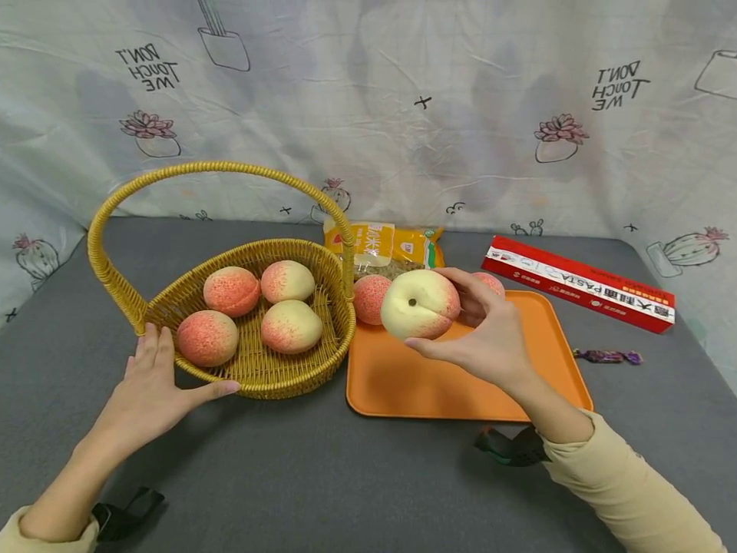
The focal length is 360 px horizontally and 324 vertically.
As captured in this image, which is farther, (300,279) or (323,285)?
(323,285)

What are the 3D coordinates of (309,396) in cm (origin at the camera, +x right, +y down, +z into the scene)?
(-7.4, 16.8, 45.1)

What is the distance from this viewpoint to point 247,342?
19.44 inches

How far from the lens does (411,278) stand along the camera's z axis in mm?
326

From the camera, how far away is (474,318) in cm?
35.6

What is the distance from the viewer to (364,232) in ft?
1.97

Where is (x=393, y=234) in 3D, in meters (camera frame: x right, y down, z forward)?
(0.043, -0.080, 0.615)

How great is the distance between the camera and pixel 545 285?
579mm

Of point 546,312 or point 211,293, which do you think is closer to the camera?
point 211,293

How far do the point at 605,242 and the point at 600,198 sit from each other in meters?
0.12

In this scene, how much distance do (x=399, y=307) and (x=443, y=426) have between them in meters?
0.22

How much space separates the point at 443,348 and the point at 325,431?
21.8 cm

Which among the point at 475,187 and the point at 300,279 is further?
the point at 475,187

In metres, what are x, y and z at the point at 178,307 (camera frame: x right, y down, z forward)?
(-0.259, 0.046, 0.480)

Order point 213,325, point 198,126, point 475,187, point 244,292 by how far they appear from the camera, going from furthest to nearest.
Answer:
1. point 475,187
2. point 198,126
3. point 244,292
4. point 213,325

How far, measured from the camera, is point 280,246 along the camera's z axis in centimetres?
53.7

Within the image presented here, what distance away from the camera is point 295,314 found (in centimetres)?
44.3

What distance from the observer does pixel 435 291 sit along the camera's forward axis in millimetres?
313

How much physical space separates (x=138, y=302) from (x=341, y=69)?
0.41 m

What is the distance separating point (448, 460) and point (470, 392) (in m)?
0.10

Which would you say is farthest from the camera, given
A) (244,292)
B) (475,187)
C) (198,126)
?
(475,187)

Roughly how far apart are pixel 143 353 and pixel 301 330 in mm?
171

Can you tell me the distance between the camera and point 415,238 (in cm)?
61.3
